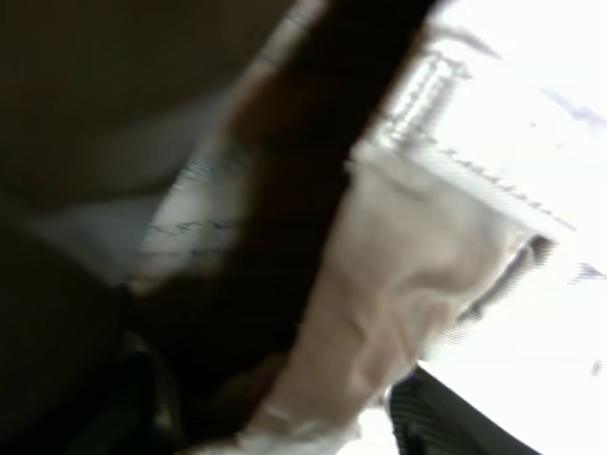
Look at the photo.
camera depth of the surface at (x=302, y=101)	7.0 centimeters
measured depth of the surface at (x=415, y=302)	7.7 centimeters
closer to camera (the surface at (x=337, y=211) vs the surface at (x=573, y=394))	The surface at (x=337, y=211)
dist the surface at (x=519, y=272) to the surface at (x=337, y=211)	4.8 centimeters
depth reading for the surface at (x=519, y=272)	9.7 centimeters
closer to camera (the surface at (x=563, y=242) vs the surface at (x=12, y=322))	The surface at (x=12, y=322)
